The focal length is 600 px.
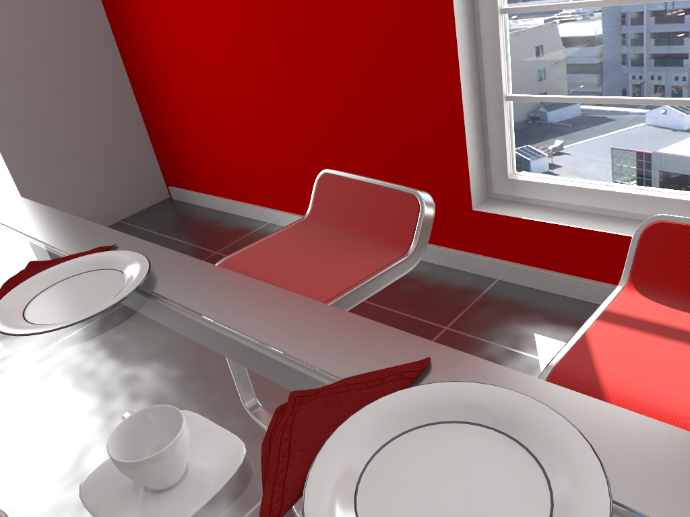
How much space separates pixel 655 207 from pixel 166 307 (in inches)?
72.7

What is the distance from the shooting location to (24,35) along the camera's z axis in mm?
3365

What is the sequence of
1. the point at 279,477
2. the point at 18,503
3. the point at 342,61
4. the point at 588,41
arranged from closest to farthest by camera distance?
the point at 279,477
the point at 18,503
the point at 588,41
the point at 342,61

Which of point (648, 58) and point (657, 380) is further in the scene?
point (648, 58)

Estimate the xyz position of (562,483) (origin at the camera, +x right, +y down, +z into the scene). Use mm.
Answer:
(153, 158, 420)

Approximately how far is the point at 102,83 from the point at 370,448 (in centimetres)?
381

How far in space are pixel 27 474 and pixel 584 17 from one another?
2011 millimetres

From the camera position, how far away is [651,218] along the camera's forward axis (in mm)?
1040

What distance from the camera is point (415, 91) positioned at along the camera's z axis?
237cm

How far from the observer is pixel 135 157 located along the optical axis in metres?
3.99

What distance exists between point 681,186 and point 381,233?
1.20 meters

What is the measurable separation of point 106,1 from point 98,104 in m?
0.61

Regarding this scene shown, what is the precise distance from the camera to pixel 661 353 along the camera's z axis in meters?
0.89

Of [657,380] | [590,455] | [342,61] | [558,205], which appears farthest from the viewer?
[342,61]

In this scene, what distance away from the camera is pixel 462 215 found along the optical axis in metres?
2.51

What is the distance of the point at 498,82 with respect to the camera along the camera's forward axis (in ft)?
7.32

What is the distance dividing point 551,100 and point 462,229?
2.12ft

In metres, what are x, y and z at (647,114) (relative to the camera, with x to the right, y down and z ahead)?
(0.98, -0.47, 1.95)

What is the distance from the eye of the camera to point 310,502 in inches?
17.2

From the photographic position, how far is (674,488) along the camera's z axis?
41 centimetres

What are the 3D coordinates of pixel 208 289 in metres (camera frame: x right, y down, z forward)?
(-0.18, 0.04, 0.79)

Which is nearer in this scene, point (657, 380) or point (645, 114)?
point (657, 380)

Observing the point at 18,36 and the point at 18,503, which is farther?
the point at 18,36
